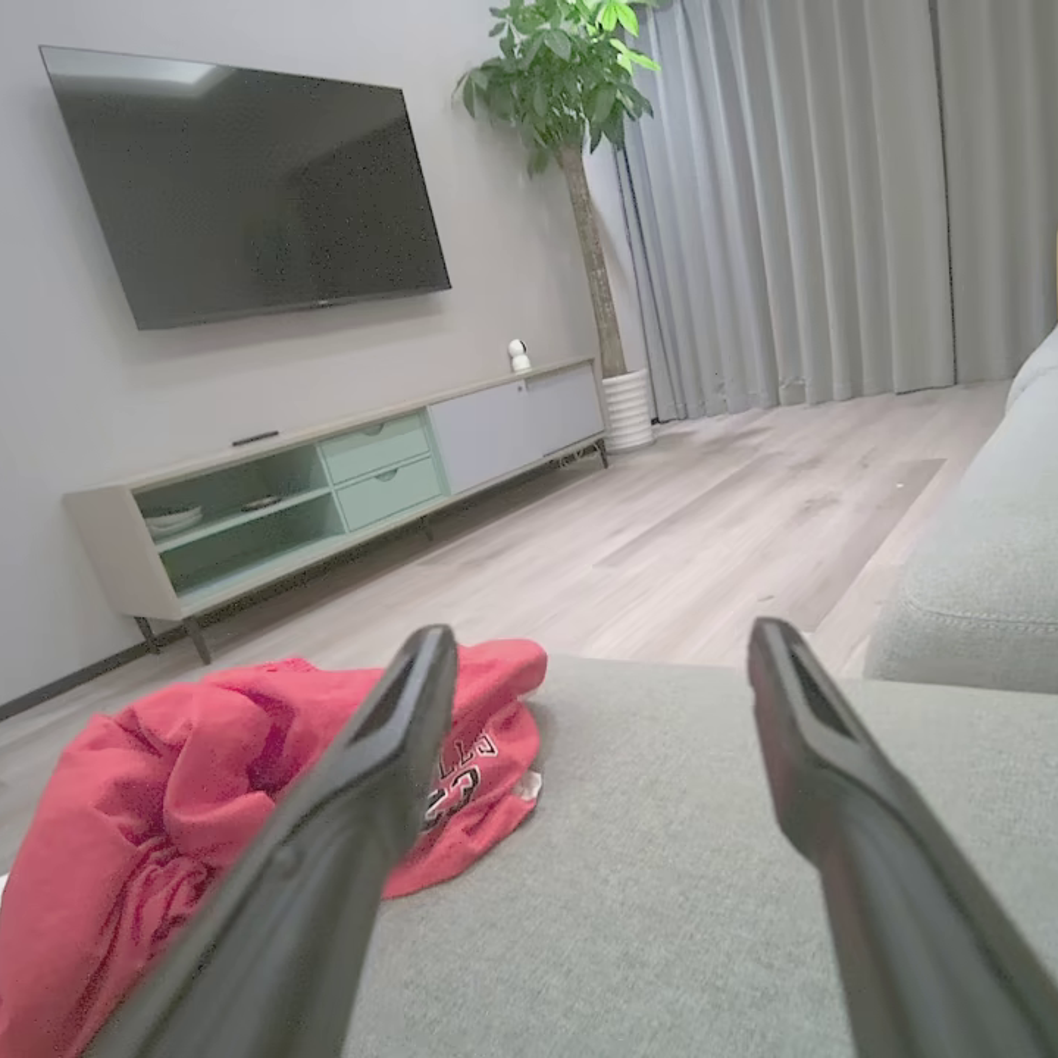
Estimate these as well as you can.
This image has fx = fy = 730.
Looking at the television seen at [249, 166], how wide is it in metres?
0.74
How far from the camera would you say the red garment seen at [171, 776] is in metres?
0.32
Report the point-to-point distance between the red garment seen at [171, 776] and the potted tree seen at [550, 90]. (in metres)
3.50
